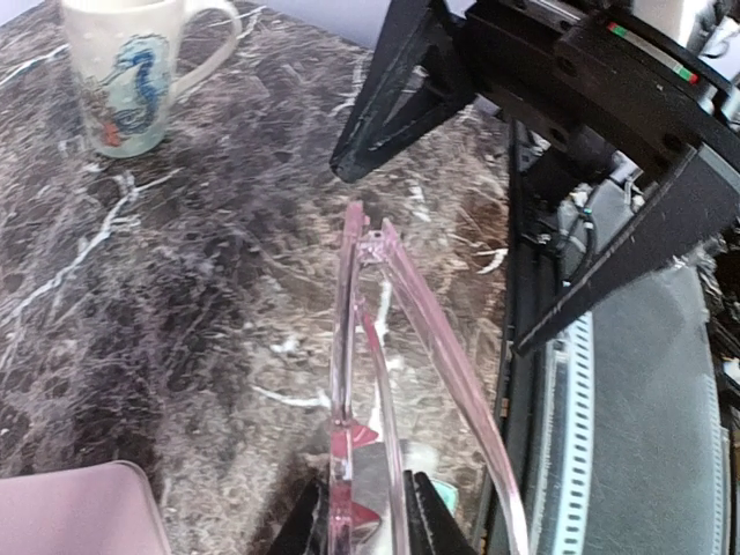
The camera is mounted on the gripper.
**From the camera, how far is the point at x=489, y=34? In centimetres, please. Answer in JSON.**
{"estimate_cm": 12.8}

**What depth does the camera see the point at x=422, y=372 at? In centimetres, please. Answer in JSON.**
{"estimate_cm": 29.0}

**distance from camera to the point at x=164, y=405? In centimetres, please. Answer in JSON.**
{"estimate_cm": 21.3}

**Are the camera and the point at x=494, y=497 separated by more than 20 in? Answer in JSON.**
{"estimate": false}

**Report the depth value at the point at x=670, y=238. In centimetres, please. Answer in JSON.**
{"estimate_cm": 7.7}

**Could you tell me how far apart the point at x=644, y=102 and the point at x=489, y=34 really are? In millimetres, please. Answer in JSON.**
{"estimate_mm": 72}

